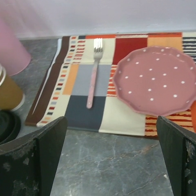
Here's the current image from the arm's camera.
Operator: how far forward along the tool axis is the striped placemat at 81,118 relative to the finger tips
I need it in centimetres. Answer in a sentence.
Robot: Along the gripper's pointing direction, the striped placemat at 81,118 lies ahead of the fingertips by 11.7 centimetres.
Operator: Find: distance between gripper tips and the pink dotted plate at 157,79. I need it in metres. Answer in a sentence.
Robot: Measured from the fingertips, the pink dotted plate at 157,79 is 0.254 metres away.
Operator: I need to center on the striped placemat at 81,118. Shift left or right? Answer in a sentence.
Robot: In the photo, the striped placemat at 81,118 is found to the left of the gripper.
